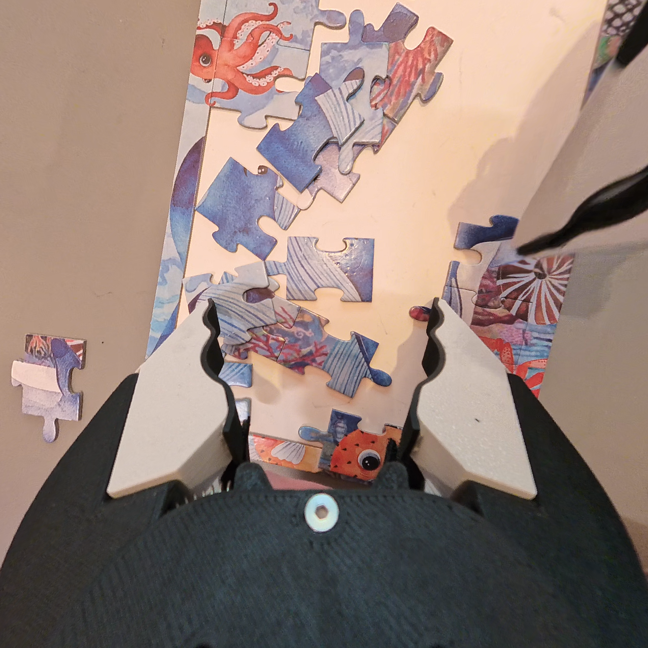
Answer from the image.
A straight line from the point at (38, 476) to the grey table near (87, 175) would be 17 cm long.
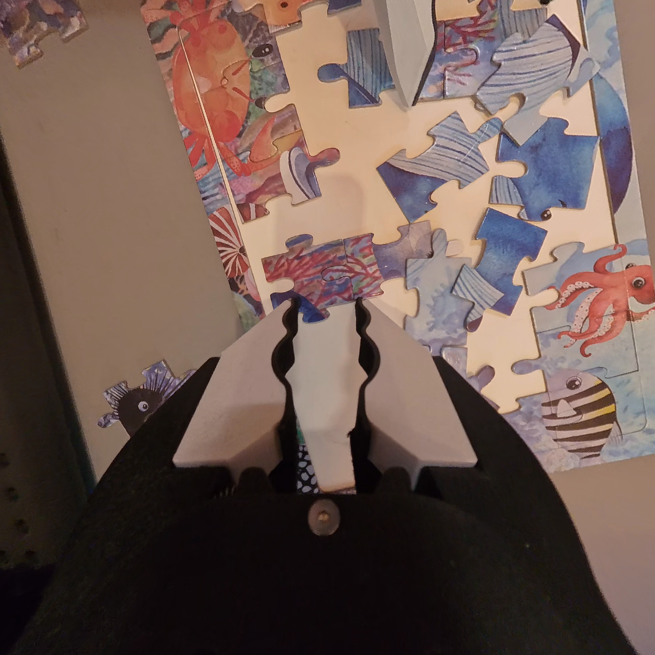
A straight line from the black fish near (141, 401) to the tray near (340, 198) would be 17 cm long.
